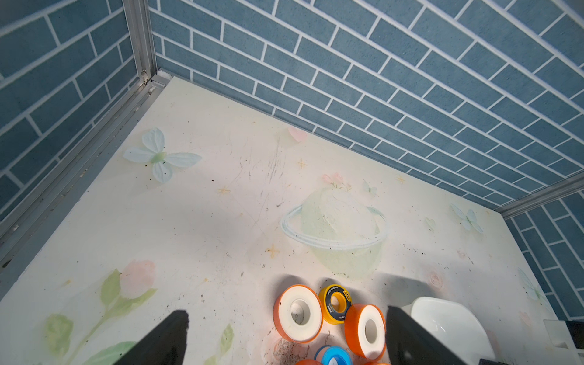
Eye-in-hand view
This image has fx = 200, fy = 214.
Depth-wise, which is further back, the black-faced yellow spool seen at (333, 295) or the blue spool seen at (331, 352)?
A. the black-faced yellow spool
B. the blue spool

A.

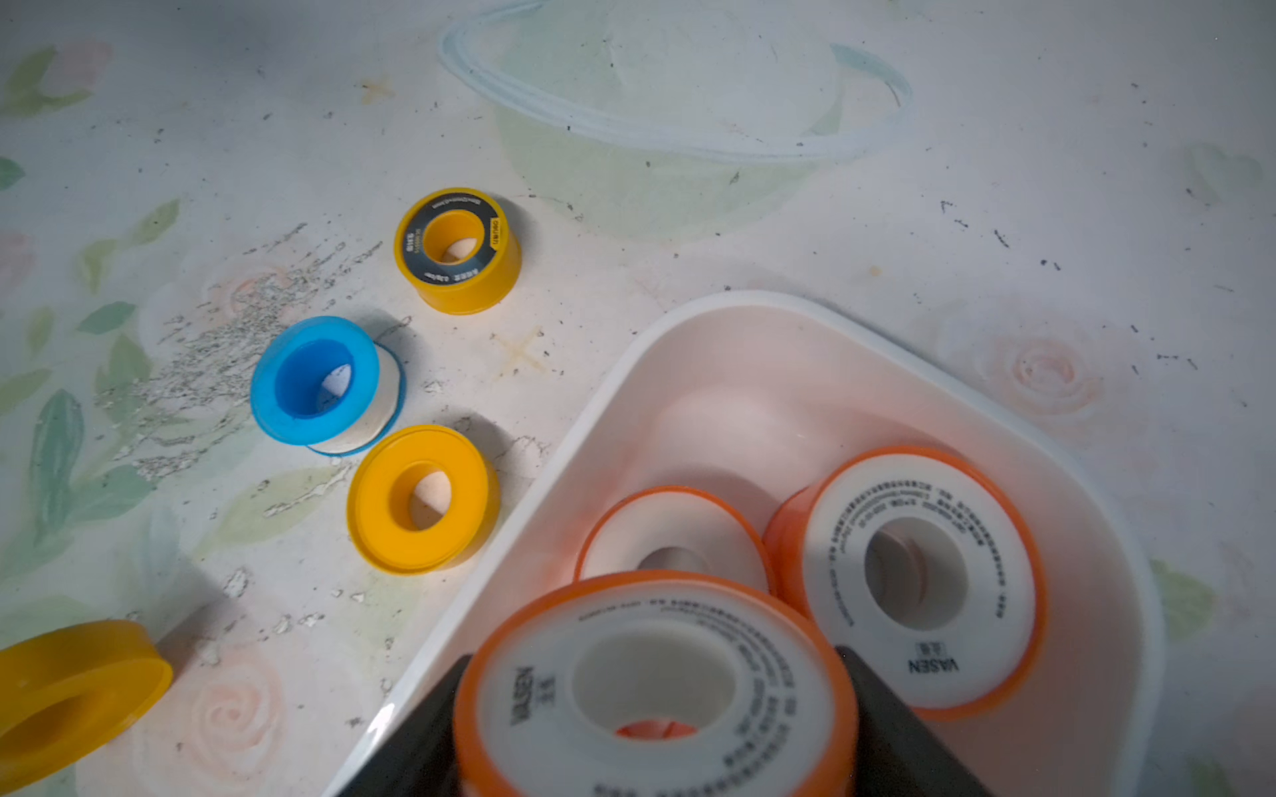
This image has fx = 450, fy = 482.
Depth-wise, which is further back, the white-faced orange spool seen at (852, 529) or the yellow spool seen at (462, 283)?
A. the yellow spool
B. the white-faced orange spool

A.

